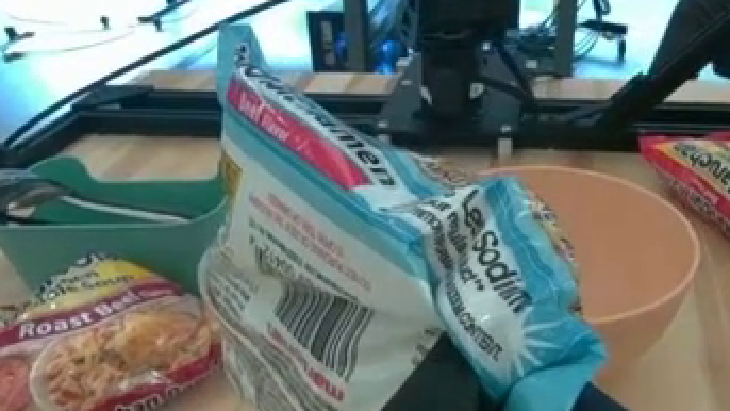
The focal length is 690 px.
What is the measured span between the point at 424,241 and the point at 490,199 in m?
0.011

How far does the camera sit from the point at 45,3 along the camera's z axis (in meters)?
4.805

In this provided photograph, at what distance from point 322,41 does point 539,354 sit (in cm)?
253.5

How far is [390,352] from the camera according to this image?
0.332 ft

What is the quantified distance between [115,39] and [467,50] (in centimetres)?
404.6

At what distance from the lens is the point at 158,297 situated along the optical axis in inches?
15.21

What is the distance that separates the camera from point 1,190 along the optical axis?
0.466m

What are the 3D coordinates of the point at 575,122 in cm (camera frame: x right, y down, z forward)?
(18.5, -7.2, 59.3)

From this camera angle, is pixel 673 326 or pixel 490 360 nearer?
pixel 490 360

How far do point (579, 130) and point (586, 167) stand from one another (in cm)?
4.1

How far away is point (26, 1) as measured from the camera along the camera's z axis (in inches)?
191.65

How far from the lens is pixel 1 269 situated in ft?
1.649

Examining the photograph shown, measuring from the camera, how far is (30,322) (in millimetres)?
350

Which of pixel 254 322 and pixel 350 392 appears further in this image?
pixel 254 322

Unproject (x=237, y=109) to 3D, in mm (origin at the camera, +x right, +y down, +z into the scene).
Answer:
(-23, -18, 133)

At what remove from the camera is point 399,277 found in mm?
97

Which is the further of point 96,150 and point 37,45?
point 37,45
